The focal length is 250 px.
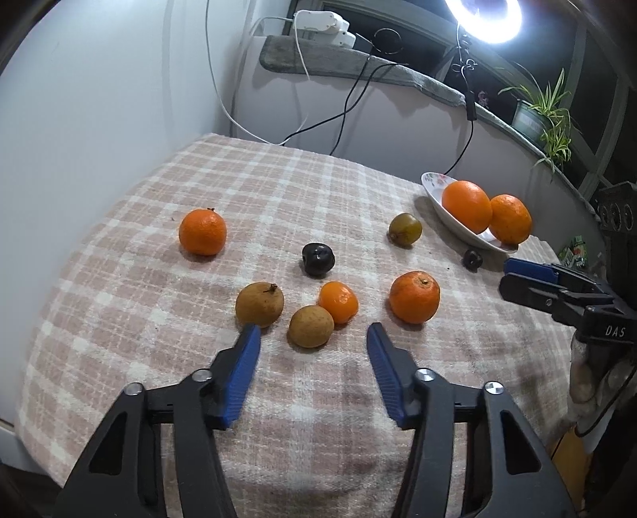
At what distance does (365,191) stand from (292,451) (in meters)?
0.285

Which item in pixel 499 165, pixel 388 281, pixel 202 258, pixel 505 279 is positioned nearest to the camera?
pixel 505 279

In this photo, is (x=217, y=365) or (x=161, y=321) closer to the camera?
(x=217, y=365)

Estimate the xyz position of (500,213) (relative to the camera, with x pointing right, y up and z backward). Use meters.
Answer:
(0.246, 0.067, -0.250)

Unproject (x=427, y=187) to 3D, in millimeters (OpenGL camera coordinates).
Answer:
(159, 109, -305)

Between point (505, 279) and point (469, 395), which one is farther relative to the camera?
point (505, 279)

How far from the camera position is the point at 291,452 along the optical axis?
0.097 meters

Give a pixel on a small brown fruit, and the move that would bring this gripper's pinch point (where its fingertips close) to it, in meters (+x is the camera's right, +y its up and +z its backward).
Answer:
[310, 326], offset (-0.002, 0.000, -0.003)

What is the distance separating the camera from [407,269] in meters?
0.216

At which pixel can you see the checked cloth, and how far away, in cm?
(278, 191), 25.5 cm

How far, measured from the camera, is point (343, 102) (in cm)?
41.8

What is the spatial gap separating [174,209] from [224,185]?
64mm

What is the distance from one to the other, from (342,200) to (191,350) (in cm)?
21.8

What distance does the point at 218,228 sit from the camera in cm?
16.5

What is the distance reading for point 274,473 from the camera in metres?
0.087

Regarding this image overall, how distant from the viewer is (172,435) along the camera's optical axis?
3.40 inches

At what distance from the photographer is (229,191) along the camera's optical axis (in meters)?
0.237

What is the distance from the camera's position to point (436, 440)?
0.045 m

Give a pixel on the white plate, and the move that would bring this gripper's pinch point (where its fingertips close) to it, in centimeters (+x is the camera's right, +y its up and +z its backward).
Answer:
[432, 184], offset (17.9, 15.6, -19.5)

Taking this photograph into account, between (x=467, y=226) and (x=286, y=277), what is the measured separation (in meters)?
0.228
